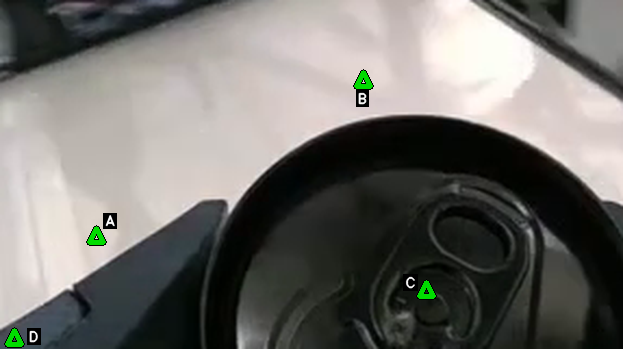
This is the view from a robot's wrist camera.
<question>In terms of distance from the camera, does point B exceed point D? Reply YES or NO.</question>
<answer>YES.</answer>
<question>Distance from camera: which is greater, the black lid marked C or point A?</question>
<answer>Point A.</answer>
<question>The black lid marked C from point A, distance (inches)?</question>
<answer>About 16.9 in.</answer>
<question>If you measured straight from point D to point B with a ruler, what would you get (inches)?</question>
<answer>About 20.6 in.</answer>
